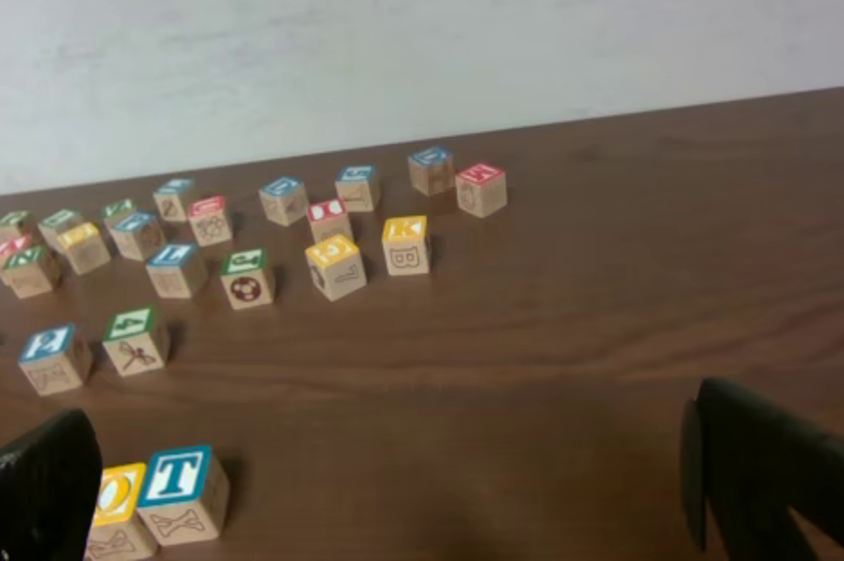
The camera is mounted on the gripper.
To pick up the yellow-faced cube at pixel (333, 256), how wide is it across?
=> Looks like 1.4 in.
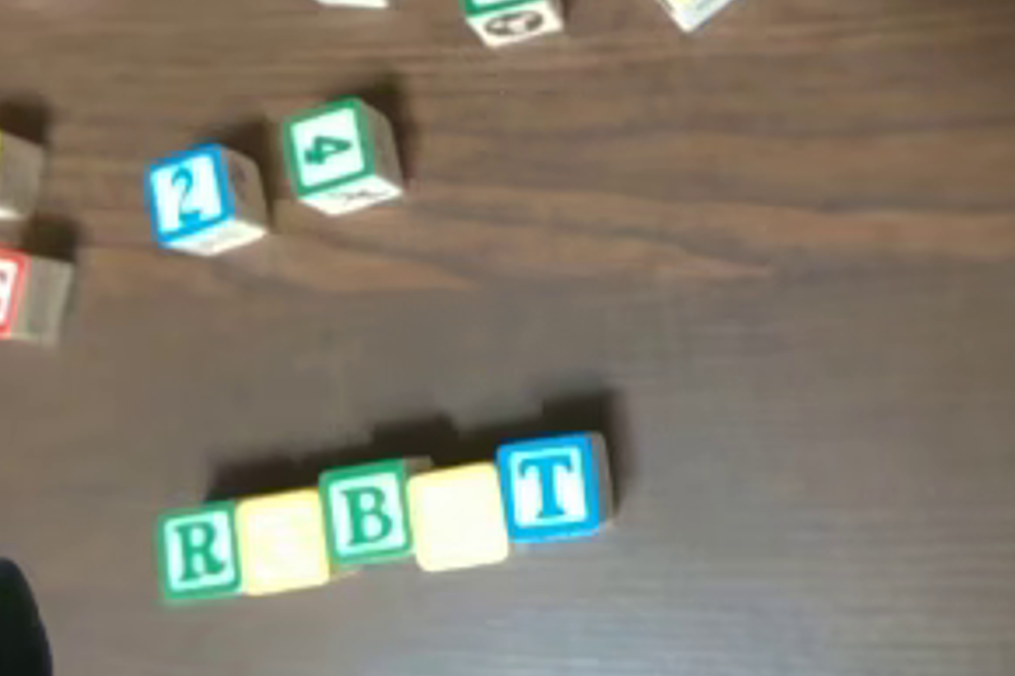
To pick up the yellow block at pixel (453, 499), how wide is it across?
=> Looks like 1.2 in.
